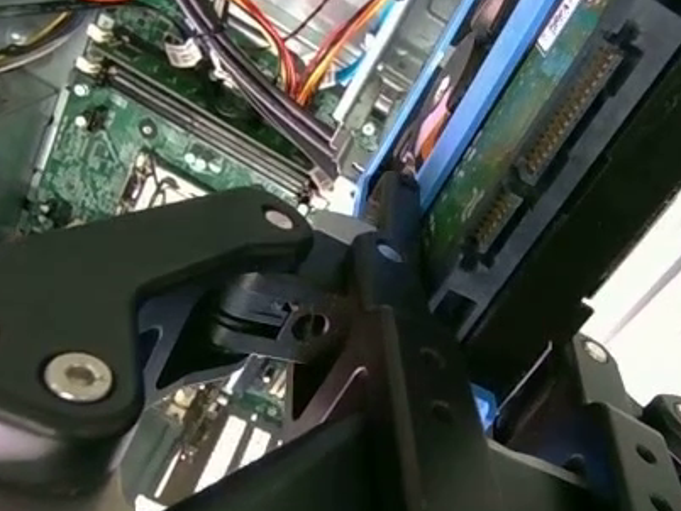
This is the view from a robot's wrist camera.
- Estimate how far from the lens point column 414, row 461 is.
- Roughly 7.2 centimeters.
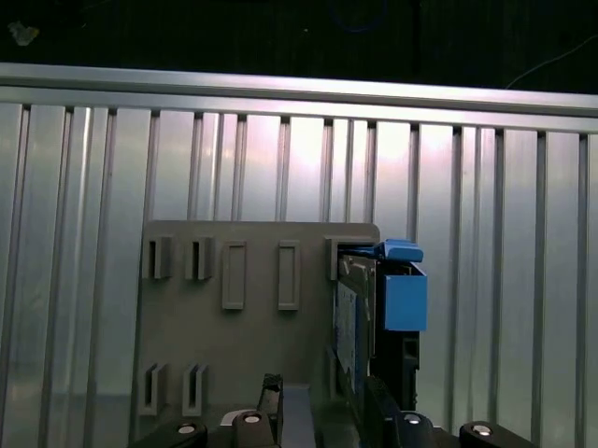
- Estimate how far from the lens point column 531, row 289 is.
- Roughly 33.3 centimeters.
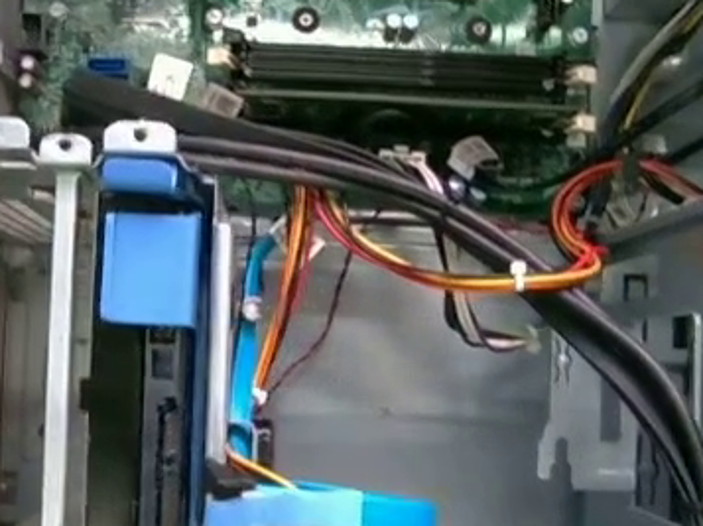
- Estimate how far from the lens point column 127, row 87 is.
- Roughly 26.2 centimeters.
